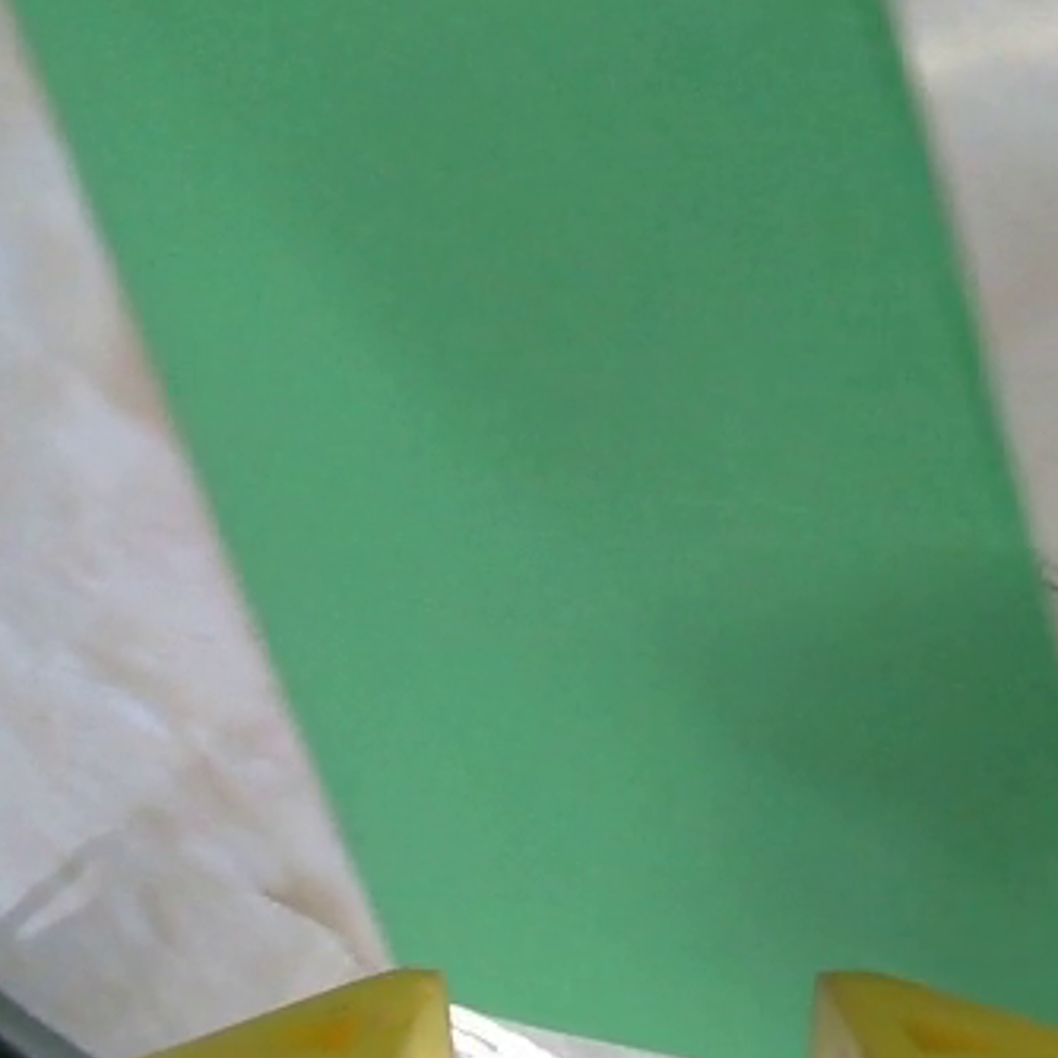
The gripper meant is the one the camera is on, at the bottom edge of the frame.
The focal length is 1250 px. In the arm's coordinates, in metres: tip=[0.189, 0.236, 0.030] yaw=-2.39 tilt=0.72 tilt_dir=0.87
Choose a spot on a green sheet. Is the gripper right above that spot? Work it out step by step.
Green sheet: at (486, 106)
Going straight down, the gripper lands at: (800, 869)
Gap right in the image ≈ -0.033 m
Gap up in the image ≈ 0.060 m
Image right, in the arm's axes = (cos(yaw), sin(yaw)) = (cos(-2.39), sin(-2.39)) = (-0.731, -0.683)
Image up, in the arm's axes = (-sin(yaw), cos(yaw)) = (0.683, -0.731)
Move = gap right × image right + gap up × image up = -0.033 × (-0.731, -0.683) + 0.060 × (0.683, -0.731) = (0.065, -0.021) m
Target = tip + move = (0.189, 0.236) + (0.065, -0.021) = (0.254, 0.215) m
Distance to move = √(0.065² + (-0.021)²) = 0.068 m
Lined up (within 0.02 m)? 0.068 ≥ 0.02, so no
